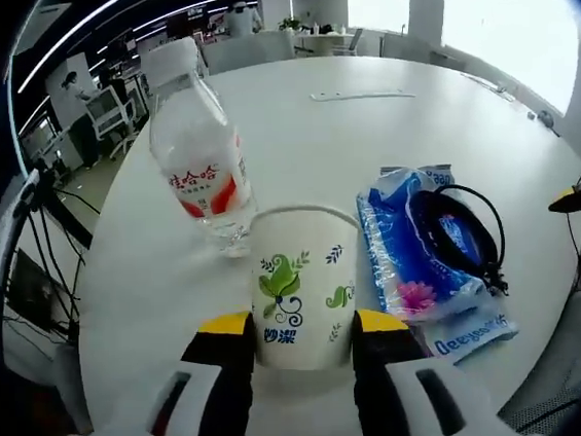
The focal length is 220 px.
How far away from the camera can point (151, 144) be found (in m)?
0.103

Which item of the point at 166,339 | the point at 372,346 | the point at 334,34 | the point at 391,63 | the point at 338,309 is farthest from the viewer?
the point at 334,34

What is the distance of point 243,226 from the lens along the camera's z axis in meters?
0.167

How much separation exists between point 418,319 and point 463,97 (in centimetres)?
81.7

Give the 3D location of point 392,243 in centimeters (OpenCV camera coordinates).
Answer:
(8.4, 2.1, 16.4)

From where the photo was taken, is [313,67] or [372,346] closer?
[372,346]

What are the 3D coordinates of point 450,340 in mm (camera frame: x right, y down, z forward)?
(119, 93, 109)

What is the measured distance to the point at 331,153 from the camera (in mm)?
283

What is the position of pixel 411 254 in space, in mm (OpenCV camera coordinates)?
(96, 29, 151)

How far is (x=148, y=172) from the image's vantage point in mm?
314

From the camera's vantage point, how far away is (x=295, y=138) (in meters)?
0.316

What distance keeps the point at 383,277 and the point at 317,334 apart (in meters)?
0.087

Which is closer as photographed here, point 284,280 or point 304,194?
point 284,280

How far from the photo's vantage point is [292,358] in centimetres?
8.2

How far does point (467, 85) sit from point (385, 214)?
1.117 m

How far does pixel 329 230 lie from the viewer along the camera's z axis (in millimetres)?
102

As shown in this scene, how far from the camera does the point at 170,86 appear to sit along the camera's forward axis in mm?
86

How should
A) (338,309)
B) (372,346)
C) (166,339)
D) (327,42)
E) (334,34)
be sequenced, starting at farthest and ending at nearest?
1. (327,42)
2. (334,34)
3. (166,339)
4. (338,309)
5. (372,346)

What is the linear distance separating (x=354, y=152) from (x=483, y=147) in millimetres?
302

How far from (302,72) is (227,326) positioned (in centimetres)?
74.3

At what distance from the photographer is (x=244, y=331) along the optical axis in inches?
3.43

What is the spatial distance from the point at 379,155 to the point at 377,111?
16.6 cm

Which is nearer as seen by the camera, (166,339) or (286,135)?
(166,339)
